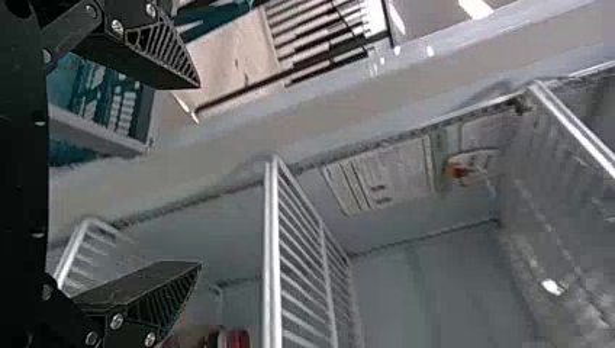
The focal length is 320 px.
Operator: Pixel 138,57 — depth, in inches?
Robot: It's about 5.0 inches away.
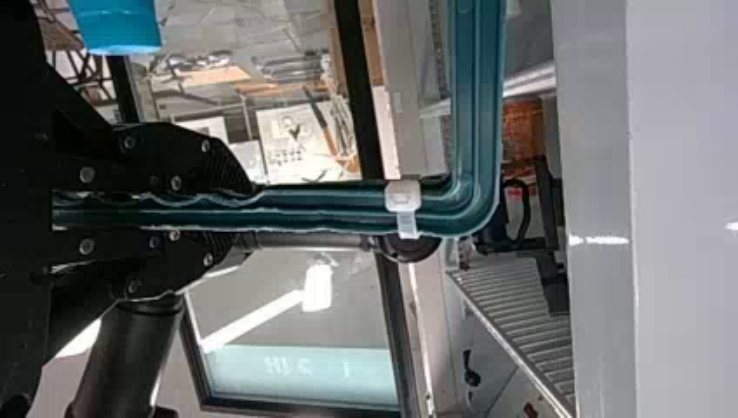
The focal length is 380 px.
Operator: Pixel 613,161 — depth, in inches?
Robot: It's about 5.7 inches away.
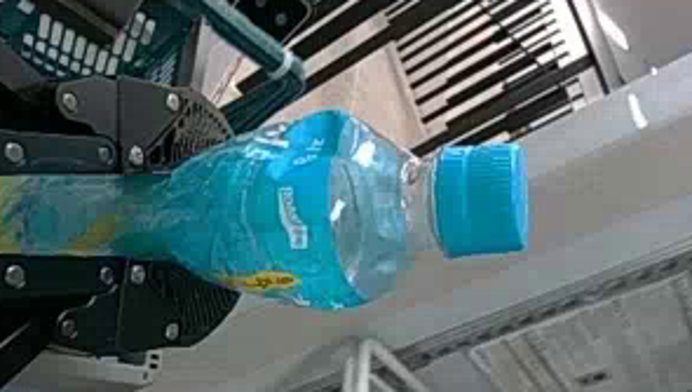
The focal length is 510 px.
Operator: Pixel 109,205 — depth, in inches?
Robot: It's about 5.7 inches away.
